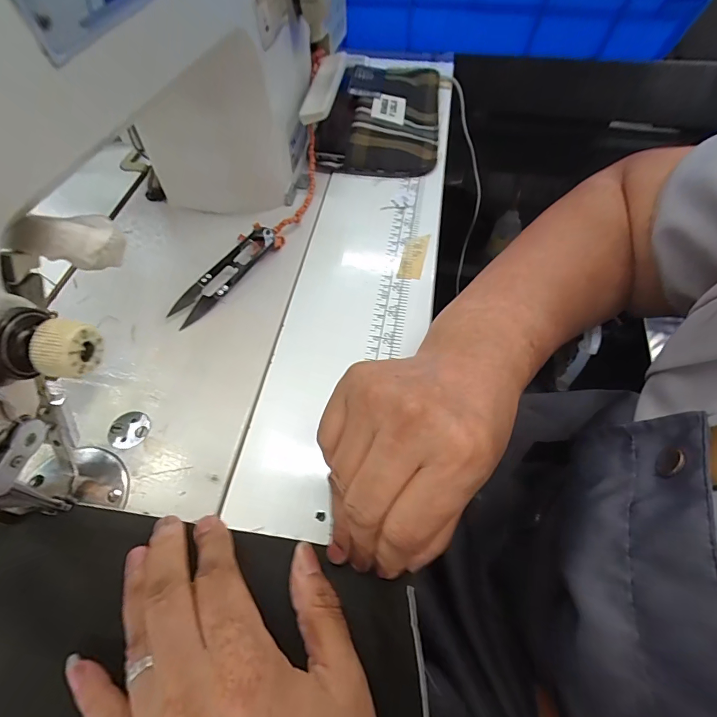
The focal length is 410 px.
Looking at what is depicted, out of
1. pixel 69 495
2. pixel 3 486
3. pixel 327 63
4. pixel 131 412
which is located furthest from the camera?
pixel 327 63

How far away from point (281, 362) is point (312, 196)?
0.18 meters

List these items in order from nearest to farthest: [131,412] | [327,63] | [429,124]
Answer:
1. [131,412]
2. [327,63]
3. [429,124]

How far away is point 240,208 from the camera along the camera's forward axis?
1.188 feet

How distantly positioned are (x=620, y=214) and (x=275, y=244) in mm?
252

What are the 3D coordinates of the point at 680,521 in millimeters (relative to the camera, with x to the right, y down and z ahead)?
(141, 71, 177)

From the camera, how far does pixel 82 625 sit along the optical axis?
7.66 inches

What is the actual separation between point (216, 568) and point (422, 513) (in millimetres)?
95

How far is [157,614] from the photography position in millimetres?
165

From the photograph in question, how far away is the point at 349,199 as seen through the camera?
370mm

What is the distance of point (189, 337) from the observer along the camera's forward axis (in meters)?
0.29

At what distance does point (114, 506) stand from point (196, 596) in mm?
91

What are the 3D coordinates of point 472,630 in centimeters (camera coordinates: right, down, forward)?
(8.9, 21.1, 31.5)

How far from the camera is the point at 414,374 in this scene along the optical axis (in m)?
0.19

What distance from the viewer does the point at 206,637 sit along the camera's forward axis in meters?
0.16

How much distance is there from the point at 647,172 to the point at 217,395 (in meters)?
0.33

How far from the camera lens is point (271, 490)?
0.23 metres

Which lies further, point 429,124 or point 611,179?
point 429,124

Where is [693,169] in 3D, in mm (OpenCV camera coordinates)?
(201, -113, 243)

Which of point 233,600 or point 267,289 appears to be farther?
point 267,289

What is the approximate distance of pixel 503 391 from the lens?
20.5 centimetres

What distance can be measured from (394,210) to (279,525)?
278 millimetres

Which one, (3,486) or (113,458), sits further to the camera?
(113,458)
